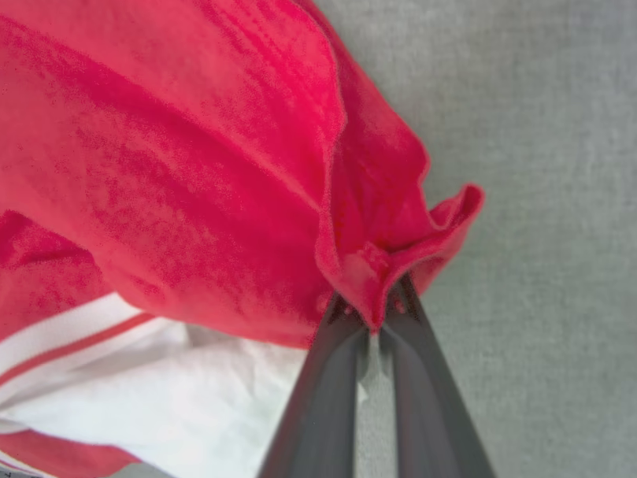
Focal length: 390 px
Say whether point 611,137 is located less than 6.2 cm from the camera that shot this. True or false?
False
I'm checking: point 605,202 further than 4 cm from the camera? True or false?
True
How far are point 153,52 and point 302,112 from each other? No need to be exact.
They're about 4 cm apart.
